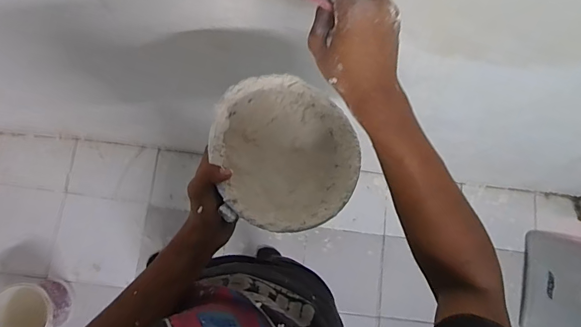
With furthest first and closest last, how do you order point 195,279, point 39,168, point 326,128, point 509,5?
point 39,168 > point 509,5 > point 326,128 > point 195,279

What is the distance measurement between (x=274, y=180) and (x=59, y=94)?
794 mm

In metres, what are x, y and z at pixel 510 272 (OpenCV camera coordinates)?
(0.761, 0.376, 1.389)

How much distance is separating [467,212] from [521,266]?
120.6 cm

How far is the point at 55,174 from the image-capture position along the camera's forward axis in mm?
1317

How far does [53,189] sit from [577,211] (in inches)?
73.75

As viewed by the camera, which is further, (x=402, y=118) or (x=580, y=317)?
(x=580, y=317)

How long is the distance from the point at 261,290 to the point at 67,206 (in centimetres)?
109.9

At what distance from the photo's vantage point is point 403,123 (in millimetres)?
372

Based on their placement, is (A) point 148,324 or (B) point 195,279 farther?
(B) point 195,279

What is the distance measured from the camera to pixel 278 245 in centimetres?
138.7

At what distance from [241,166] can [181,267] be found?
151 mm

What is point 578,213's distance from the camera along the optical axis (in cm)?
147.9

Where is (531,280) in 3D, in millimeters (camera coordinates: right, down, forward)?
(865, 420, 1447)

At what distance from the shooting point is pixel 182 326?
1.189 ft

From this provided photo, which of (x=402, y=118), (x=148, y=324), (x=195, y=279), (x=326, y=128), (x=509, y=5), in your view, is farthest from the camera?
(x=509, y=5)

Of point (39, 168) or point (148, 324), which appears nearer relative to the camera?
point (148, 324)

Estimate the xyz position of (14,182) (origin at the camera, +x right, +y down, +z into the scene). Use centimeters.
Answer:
(-92.5, 6.4, 128.8)

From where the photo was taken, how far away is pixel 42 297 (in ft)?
3.748

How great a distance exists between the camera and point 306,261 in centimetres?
139.0

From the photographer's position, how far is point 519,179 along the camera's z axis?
4.585 ft

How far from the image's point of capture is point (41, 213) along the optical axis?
1299mm

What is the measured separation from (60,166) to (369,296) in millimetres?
1178
